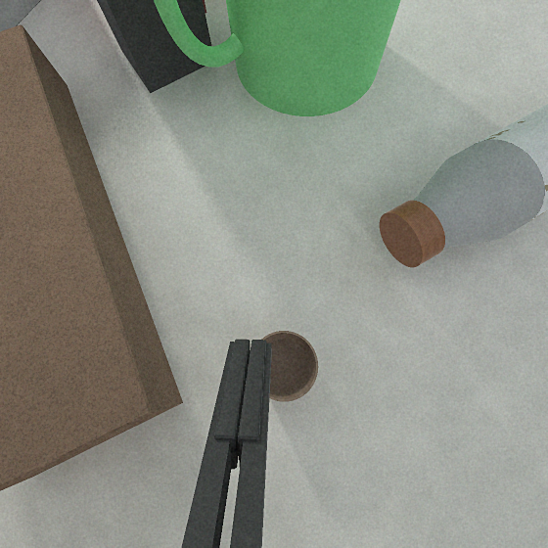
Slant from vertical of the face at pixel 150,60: 0 deg
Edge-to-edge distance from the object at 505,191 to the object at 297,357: 6.3 cm
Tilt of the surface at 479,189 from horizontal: 20 deg
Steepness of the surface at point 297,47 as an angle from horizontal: 90 deg
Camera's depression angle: 73 deg
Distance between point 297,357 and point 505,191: 11.9 cm
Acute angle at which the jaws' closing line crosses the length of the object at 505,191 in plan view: 32 deg
